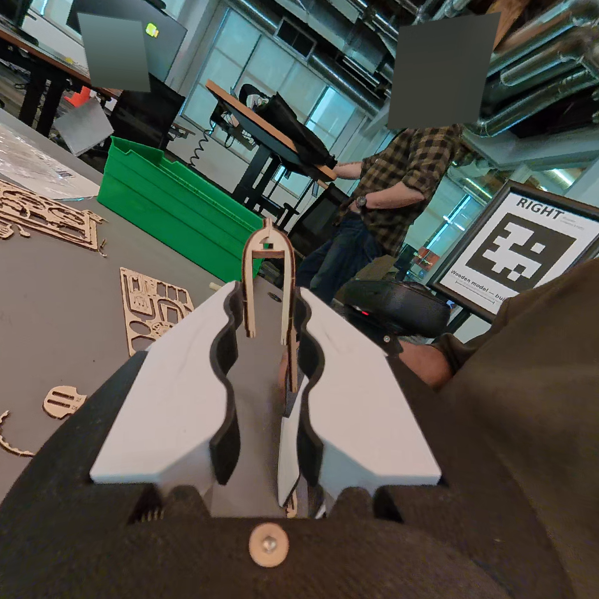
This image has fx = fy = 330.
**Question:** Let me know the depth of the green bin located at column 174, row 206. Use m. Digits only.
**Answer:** 0.522

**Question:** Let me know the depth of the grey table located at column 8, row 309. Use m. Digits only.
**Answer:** 0.237

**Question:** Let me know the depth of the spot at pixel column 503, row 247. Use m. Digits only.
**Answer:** 0.841

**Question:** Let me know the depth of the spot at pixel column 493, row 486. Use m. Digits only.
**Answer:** 0.063

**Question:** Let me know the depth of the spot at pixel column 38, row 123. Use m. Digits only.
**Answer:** 2.644

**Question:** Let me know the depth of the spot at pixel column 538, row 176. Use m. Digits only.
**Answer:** 3.747

